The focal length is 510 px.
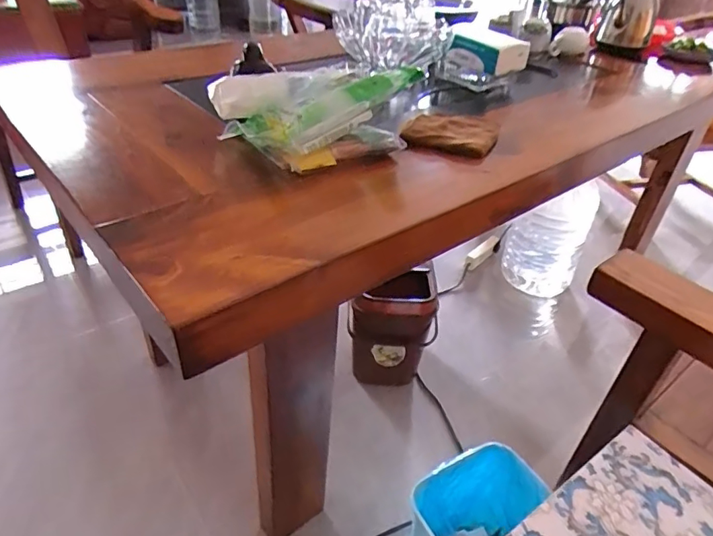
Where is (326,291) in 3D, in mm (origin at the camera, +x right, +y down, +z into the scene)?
(-30, 23, 514)

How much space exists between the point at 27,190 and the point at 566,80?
1755 mm

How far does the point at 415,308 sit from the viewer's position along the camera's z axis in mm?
1127

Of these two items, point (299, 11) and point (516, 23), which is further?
point (299, 11)

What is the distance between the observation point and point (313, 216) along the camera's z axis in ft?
1.954

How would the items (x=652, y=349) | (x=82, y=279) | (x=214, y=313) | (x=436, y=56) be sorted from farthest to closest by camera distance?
(x=82, y=279), (x=436, y=56), (x=652, y=349), (x=214, y=313)

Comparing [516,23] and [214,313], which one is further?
[516,23]

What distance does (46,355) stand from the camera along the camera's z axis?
4.427 ft

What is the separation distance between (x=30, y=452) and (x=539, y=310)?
144.6 cm

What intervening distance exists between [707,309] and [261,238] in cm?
52.1

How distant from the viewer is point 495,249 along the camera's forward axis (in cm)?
179.9

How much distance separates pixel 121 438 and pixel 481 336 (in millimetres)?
1042

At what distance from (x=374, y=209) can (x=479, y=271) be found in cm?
131.4

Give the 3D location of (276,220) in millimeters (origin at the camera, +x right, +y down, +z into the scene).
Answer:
(-89, -53, 565)

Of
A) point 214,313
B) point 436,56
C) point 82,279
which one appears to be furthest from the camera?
point 82,279

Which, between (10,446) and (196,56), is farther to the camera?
(10,446)

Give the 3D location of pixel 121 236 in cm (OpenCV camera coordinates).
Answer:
(-24.6, -3.3, 53.3)

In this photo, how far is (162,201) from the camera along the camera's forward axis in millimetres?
587

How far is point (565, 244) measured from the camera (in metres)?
1.596

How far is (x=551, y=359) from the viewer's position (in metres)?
1.877

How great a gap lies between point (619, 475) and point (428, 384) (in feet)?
2.574

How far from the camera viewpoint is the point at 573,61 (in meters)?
1.308

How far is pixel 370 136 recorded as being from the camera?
68.8 centimetres
